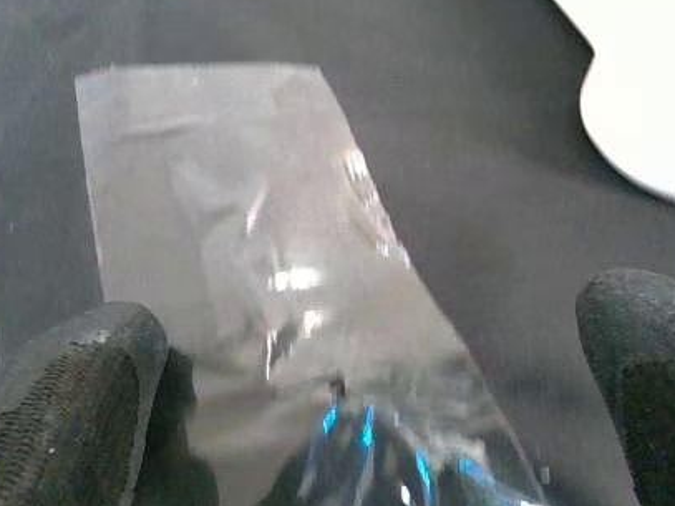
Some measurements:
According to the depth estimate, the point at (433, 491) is 0.099 m from the camera.
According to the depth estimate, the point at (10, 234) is 0.131 m from the camera.
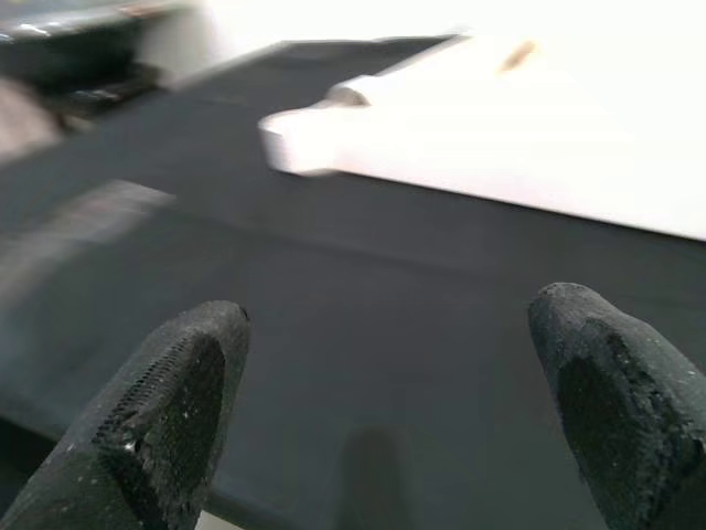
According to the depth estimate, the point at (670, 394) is 0.061 m from the camera.
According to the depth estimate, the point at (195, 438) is 0.073 m from the camera.
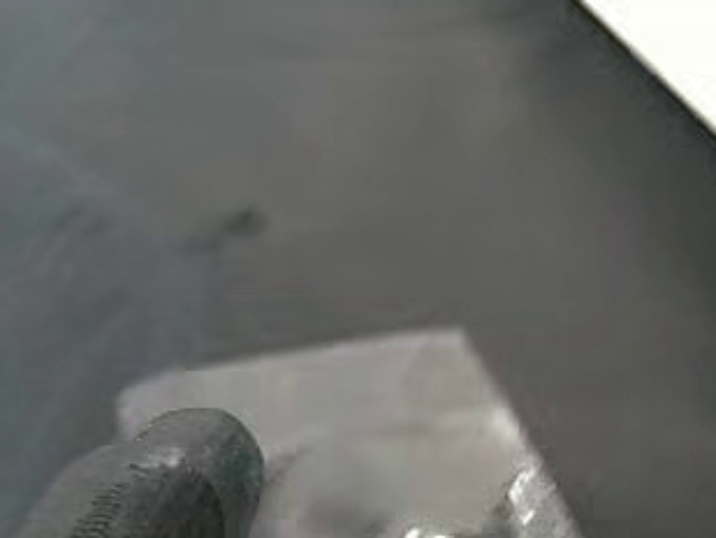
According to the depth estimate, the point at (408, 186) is 0.216 m from the camera.
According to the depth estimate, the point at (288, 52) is 0.260 m from the camera.
